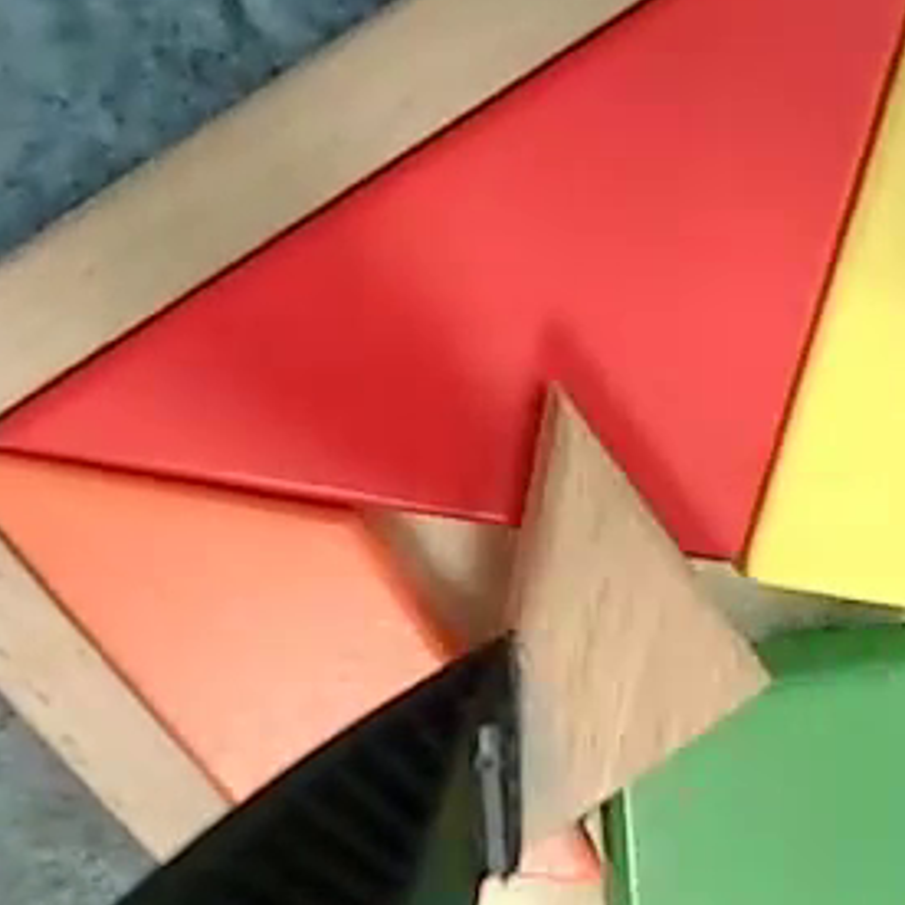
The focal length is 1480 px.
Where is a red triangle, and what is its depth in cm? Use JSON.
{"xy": [621, 234], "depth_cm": 13.1}
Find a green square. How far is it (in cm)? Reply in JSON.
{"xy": [782, 834], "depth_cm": 15.9}
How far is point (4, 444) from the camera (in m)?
0.126
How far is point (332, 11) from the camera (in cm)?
12.8
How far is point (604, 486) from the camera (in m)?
0.125
